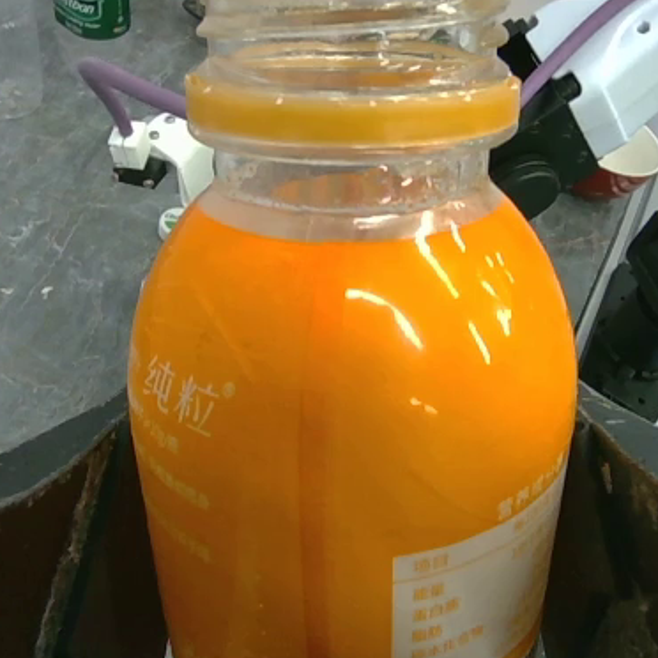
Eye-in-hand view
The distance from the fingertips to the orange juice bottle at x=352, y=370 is 8.0 cm.
